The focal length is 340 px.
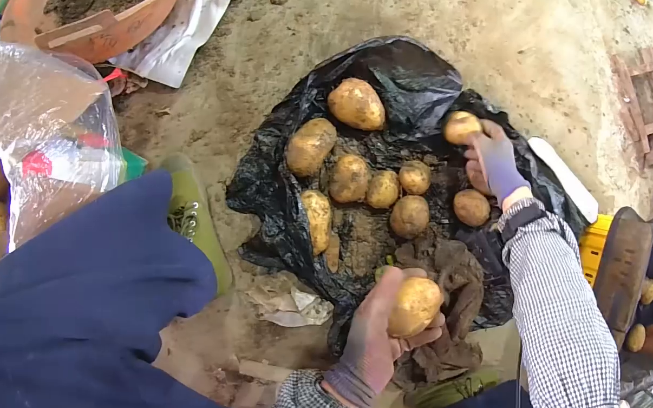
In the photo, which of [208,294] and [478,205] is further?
[478,205]

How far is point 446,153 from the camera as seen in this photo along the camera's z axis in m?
0.582

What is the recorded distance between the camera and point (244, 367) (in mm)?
563

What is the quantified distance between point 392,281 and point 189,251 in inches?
11.02

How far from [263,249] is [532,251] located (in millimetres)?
401

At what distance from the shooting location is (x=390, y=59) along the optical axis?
0.541m

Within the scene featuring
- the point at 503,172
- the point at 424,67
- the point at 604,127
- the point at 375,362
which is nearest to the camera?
the point at 375,362

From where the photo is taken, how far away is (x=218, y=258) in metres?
0.528

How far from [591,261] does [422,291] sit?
533 millimetres

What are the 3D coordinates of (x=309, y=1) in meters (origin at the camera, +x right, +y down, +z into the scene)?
(-0.050, -0.382, 0.551)

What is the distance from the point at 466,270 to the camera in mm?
545

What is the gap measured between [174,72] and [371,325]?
51.8 centimetres

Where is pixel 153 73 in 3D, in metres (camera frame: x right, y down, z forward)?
(-0.323, -0.237, 0.515)

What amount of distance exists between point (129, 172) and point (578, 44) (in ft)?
3.439

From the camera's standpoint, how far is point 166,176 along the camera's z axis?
415 millimetres

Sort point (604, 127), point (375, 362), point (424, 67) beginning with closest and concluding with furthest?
1. point (375, 362)
2. point (424, 67)
3. point (604, 127)

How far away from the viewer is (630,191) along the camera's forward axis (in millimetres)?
671

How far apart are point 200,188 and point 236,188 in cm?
6.1

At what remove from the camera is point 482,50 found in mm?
586

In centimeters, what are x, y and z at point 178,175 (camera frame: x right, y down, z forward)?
(-24.8, -5.1, 51.6)

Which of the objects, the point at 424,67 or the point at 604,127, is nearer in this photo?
the point at 424,67

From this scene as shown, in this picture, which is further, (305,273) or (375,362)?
(305,273)

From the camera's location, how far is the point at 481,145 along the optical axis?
1.496ft
